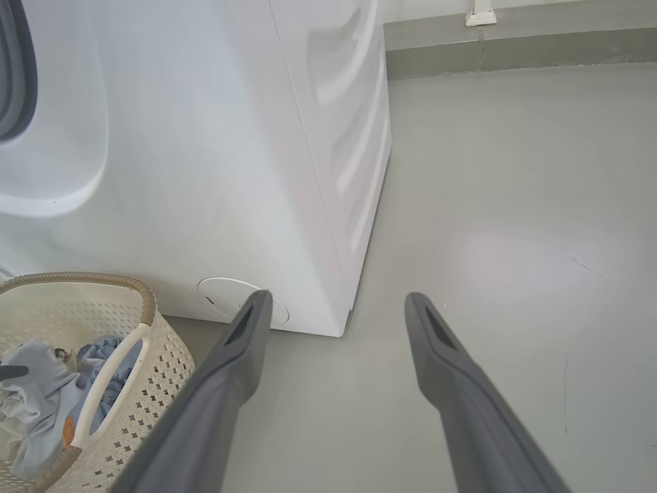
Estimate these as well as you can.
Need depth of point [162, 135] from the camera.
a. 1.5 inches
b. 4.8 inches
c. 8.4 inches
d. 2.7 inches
c.
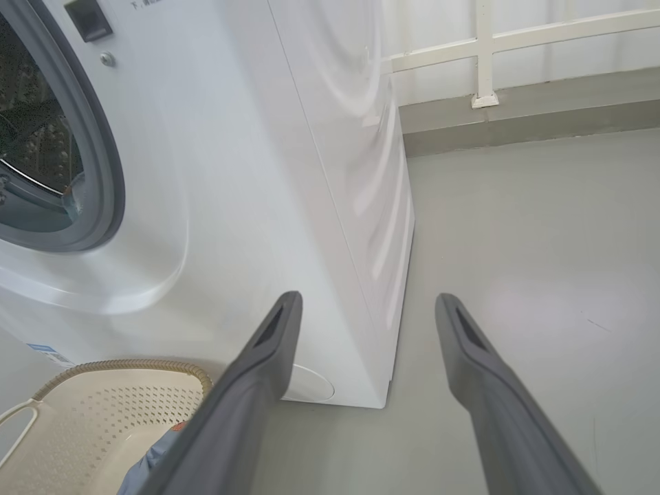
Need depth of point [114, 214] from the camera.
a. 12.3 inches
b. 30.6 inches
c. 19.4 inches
a.
